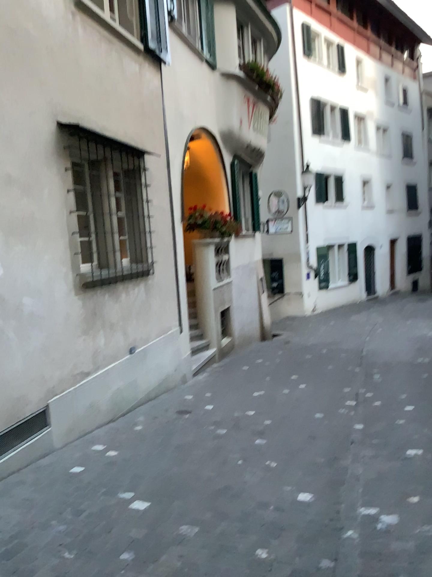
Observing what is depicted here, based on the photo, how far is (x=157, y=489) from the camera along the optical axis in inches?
128

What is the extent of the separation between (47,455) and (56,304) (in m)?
1.23

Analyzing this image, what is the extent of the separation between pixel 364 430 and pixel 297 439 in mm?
732

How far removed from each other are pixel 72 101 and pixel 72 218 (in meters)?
1.10

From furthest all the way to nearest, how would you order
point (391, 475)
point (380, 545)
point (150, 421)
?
point (150, 421), point (391, 475), point (380, 545)

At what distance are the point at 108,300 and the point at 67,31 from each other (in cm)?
256

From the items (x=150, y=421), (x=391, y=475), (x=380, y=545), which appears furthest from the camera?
(x=150, y=421)

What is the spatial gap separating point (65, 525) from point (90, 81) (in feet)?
12.9

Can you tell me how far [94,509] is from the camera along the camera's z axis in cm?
293

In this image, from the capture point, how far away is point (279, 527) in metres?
2.75

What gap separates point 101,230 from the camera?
4.77 metres

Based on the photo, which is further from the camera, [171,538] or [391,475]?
[391,475]

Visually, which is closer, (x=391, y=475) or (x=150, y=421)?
(x=391, y=475)

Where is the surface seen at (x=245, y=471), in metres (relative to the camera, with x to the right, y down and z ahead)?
(0.23, 1.41, 3.60)

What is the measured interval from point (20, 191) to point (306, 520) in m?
3.04

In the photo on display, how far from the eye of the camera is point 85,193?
4.55 m

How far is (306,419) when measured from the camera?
196 inches

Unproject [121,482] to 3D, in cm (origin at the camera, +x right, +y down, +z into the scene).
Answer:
(-65, 139, 335)

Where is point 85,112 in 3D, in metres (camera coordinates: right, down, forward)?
(-1.25, -1.63, 4.62)

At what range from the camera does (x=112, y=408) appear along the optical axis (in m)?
4.93

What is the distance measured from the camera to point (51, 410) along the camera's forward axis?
3.97 m

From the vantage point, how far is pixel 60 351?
13.6 ft
